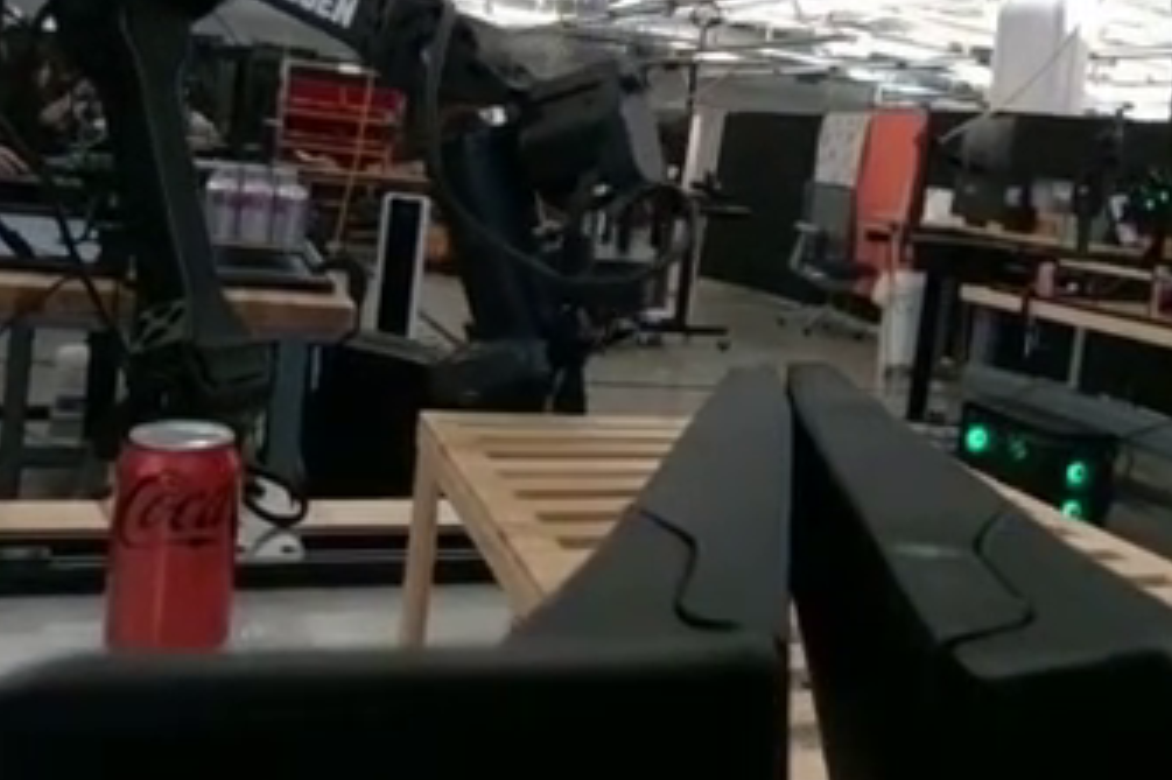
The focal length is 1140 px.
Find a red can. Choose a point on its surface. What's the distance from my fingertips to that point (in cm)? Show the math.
Where the fingertips would meet: pixel (767, 434), depth: about 10.9 cm
Red can: pixel (176, 515), depth: about 59.6 cm
Ahead = object depth - fingertip depth = 59.6 - 10.9 = 48.7 cm
Right of the fingertips: about -26.3 cm
Down from the fingertips: about 12.6 cm
Distance = sqrt(ahead^2 + right^2 + down^2) = sqrt(48.7^2 + (-26.3)^2 + 12.6^2) = 56.8 cm
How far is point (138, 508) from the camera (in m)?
0.595
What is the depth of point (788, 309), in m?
4.723
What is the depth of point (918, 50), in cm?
496.9
